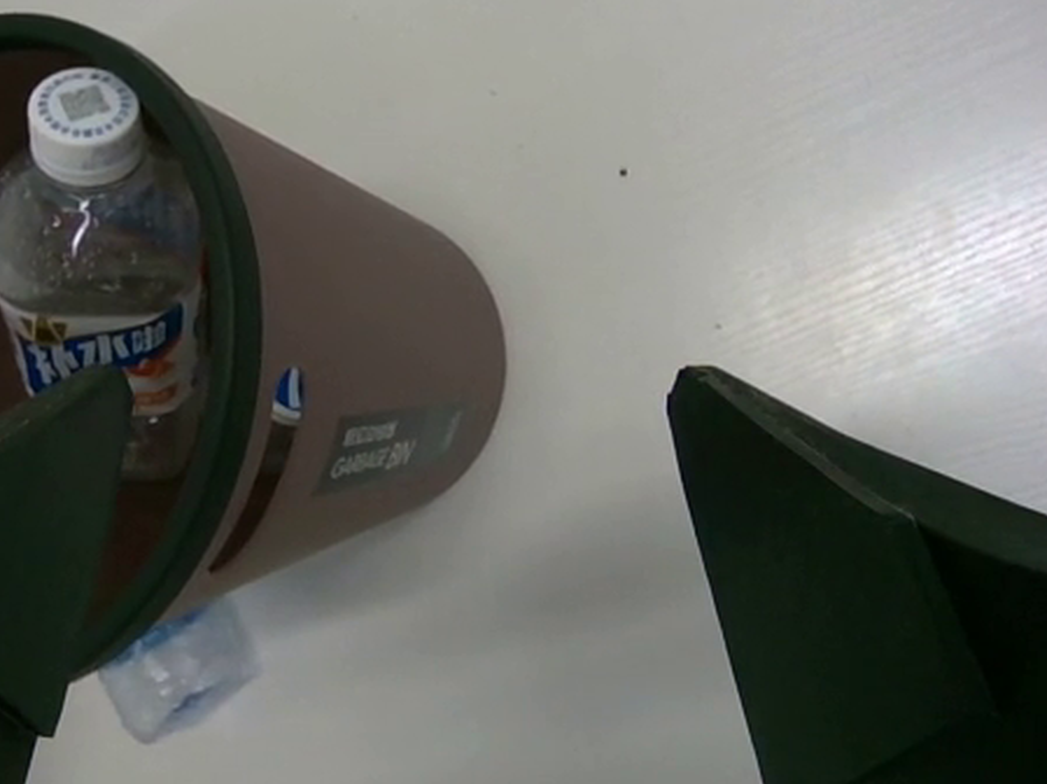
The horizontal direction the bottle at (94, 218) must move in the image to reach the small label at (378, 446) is right.
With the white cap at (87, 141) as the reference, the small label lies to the right in the picture.
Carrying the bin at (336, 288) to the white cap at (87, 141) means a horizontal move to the left in the frame.
